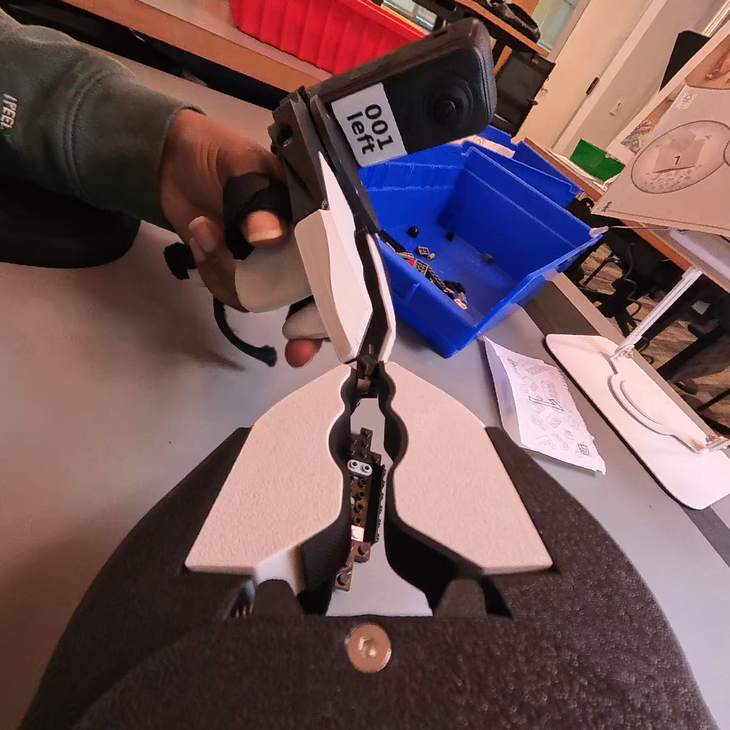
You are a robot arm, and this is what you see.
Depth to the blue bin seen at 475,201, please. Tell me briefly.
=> 0.533 m or so.
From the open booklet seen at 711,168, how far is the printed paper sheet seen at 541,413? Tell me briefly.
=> Around 0.244 m, point to point.
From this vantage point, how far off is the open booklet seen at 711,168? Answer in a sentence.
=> Its depth is about 0.314 m.
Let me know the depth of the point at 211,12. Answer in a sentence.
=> It's 0.633 m away.
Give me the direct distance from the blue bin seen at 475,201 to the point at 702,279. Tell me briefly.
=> Best guess: 1.653 m.
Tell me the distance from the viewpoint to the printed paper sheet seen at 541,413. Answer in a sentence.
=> Its depth is about 0.321 m.
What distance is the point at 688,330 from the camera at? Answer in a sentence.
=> It's about 3.286 m away.
